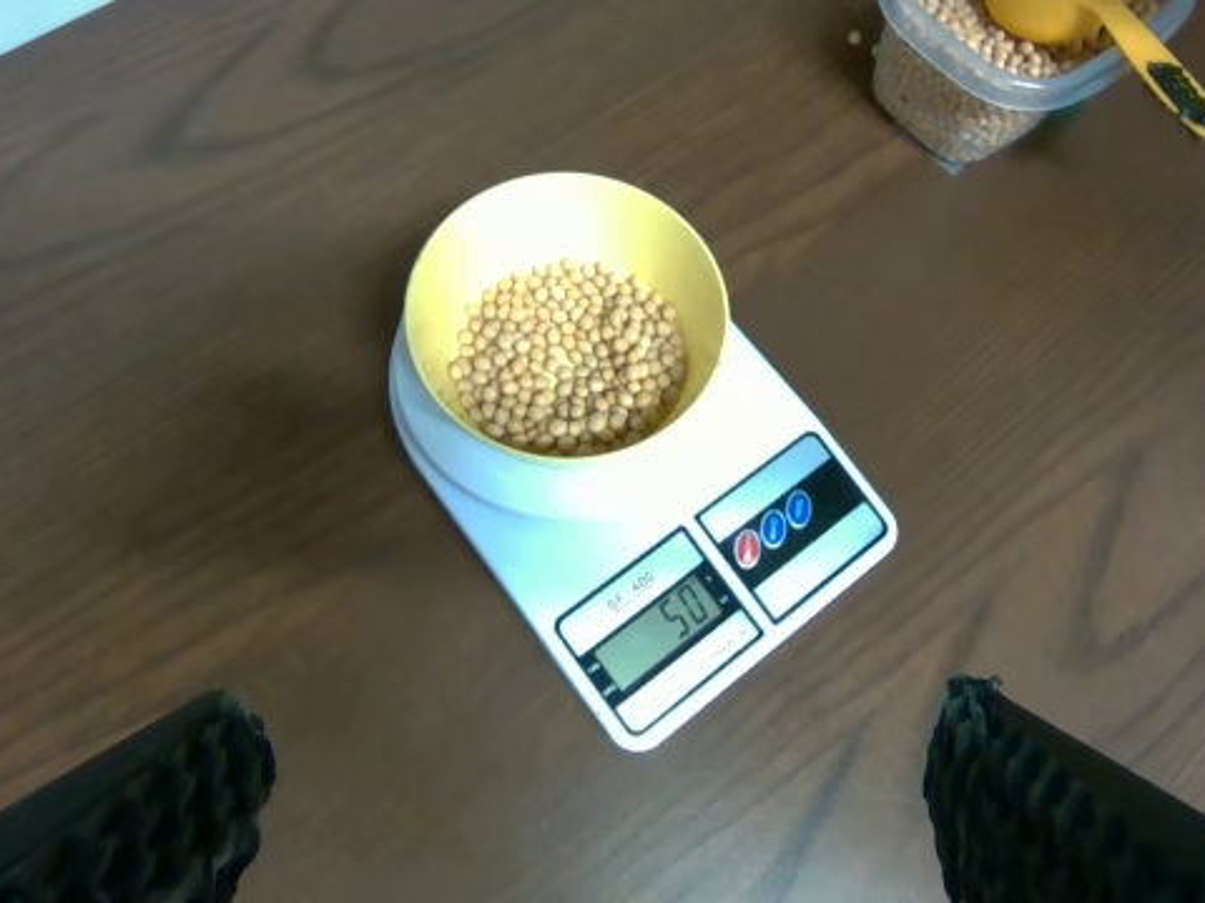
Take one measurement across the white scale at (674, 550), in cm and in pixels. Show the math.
Actual span ≈ 15.1 cm
Opposite edges: (489, 567), (761, 356)
Span in pixels = √((761 - 489)² + (567 - 356)²) = 344 px
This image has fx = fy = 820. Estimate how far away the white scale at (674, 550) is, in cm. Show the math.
Distance from the camera = focal length × actual span / span in pixels = 820 × 15.1 / 344 = 36.0 cm
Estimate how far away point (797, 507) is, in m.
0.351
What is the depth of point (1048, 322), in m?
0.411
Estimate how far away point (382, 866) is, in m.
0.309
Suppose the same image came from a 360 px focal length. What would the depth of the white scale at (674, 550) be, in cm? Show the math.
Distance from the camera = focal length × actual span / span in pixels = 360 × 15.1 / 344 = 15.8 cm
